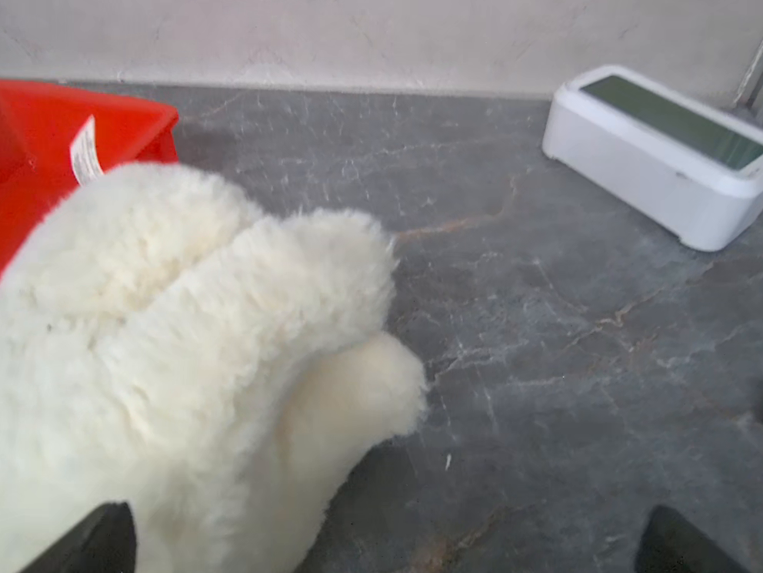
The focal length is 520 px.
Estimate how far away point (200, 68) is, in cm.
47.1
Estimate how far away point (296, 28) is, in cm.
44.6
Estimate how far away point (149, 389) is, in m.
0.127
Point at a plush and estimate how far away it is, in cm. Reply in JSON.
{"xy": [174, 367], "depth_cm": 12.9}
